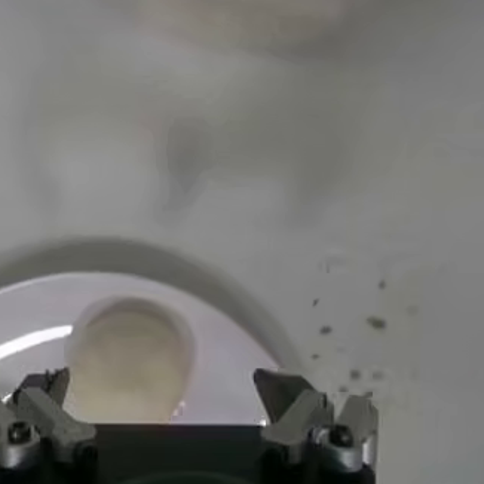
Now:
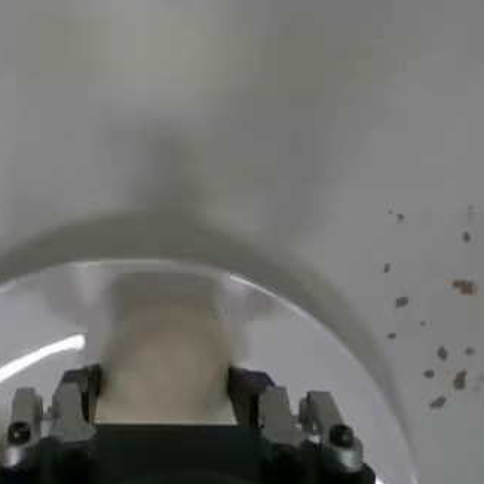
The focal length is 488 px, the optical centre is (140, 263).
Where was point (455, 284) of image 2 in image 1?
[368, 320]
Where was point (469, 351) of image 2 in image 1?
[376, 375]
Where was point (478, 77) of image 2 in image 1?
[401, 160]
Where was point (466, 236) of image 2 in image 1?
[382, 286]
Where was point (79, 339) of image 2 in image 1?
[67, 329]
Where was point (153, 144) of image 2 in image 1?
[139, 188]
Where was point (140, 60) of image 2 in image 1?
[136, 122]
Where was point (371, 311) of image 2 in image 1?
[300, 335]
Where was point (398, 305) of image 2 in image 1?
[322, 332]
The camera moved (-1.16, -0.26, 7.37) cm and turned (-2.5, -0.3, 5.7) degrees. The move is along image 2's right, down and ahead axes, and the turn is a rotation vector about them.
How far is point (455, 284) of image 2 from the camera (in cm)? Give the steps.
Match in image 1: (368, 320)
Lens distortion: small
Without the rotation = (368, 320) rotated by (2.5, 0.3, -5.7) degrees = (374, 276)
Shift in x = 374 - 455 = -81 px
Pixels from centre = 374 - 140 = 234 px
Depth = (focal length * move right - pixels from centre * move ahead) / shift = (488 * (-1.16) - 234 * 7.37) / (-81) = (-566.08 - 1724.58) / (-81) = -2290.66 / (-81) = 28.3 cm
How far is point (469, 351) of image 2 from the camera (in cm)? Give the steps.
Match in image 1: (376, 375)
Lens distortion: small
Without the rotation = (376, 375) rotated by (2.5, 0.3, -5.7) degrees = (386, 329)
Shift in x = 386 - 469 = -83 px
Pixels from centre = 386 - 140 = 246 px
Depth = (focal length * move right - pixels from centre * move ahead) / shift = (488 * (-1.16) - 246 * 7.37) / (-83) = (-566.08 - 1813.02) / (-83) = -2379.1 / (-83) = 28.7 cm
